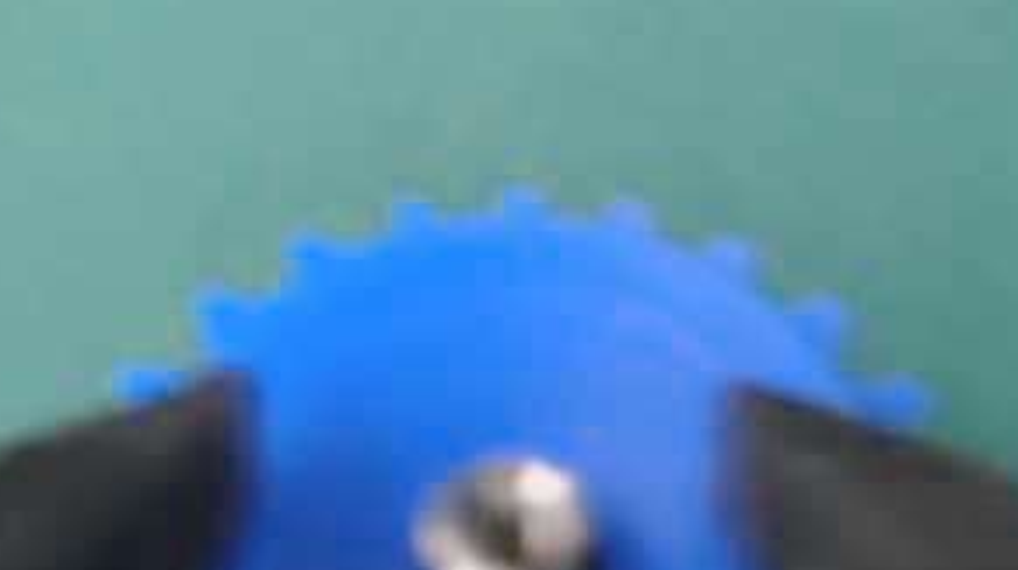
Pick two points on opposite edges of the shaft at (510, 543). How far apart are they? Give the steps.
True size ~ 1.3 cm
Edge pixels: (414, 543), (592, 543)
Size in the image = 592 - 414 = 178 px
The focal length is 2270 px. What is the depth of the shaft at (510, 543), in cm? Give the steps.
Depth = focal length * true size / size in the image = 2270 * 1.3 / 178 = 16.6 cm
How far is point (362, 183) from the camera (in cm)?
23.2
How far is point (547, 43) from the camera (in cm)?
23.9
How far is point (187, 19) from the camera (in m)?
0.240
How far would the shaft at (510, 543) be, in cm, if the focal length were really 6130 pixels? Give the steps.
Depth = focal length * true size / size in the image = 6130 * 1.3 / 178 = 44.8 cm
